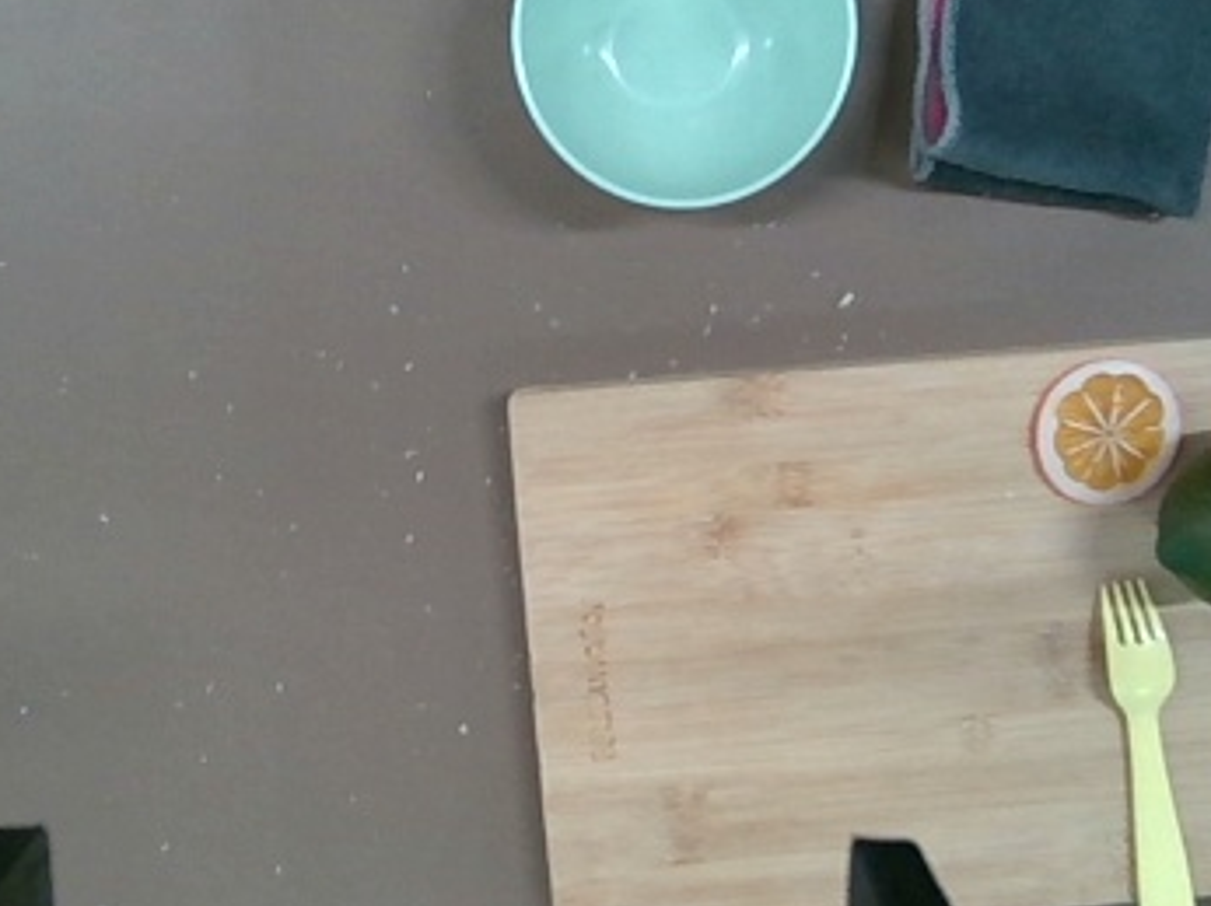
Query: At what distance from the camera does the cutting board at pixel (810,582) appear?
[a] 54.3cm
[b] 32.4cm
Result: [a] 54.3cm
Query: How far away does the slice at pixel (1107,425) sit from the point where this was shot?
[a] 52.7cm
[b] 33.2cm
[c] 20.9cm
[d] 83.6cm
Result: [a] 52.7cm
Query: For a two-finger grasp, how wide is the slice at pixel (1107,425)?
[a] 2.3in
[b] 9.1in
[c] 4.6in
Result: [a] 2.3in
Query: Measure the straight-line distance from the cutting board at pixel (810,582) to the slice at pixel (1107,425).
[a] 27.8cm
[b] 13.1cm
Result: [b] 13.1cm
